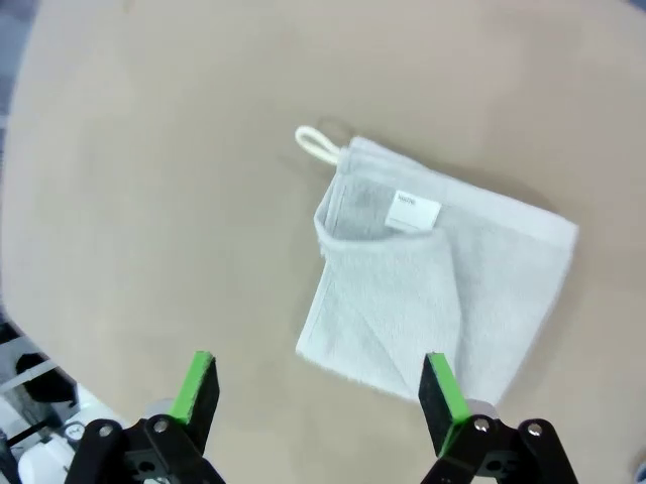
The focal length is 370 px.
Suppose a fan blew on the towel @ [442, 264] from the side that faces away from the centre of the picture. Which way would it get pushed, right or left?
left

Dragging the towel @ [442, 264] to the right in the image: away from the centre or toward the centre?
away from the centre

